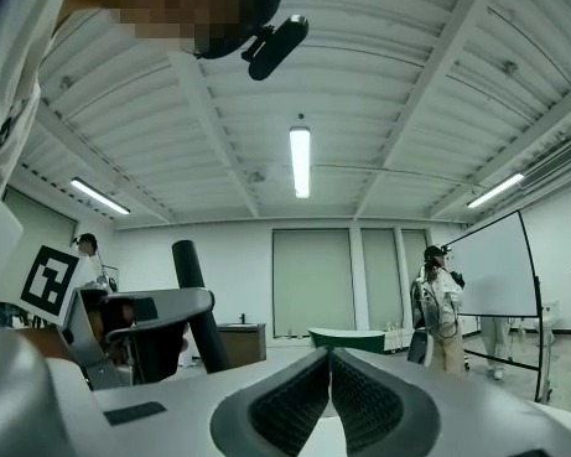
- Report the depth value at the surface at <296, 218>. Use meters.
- 5.399m
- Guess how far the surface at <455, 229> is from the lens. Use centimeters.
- 456.9cm
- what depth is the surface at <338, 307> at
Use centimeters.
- 453.3cm
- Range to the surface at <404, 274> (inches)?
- 175.5in
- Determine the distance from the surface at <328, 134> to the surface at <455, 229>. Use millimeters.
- 5310mm
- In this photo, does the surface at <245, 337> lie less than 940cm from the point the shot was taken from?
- Yes
